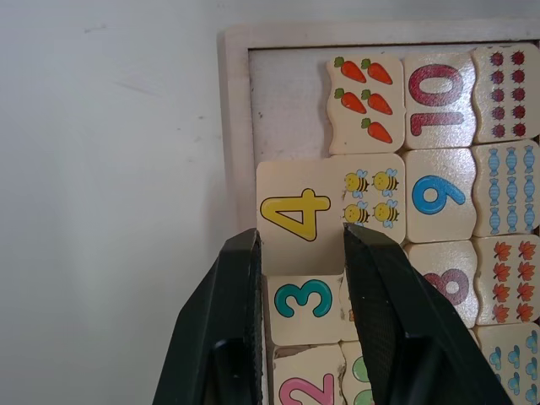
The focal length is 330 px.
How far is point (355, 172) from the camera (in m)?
0.124
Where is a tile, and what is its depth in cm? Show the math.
Location: (440, 79)
Endpoints: (439, 54), (441, 148)
Size in the image = sqrt((441 - 439)^2 + (148 - 54)^2) = 94 px
Actual size ≈ 3.5 cm
Depth = focal length * actual size / size in the image = 330 * 3.5 / 94 = 12.3 cm
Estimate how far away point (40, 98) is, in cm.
12.0
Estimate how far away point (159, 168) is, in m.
0.123
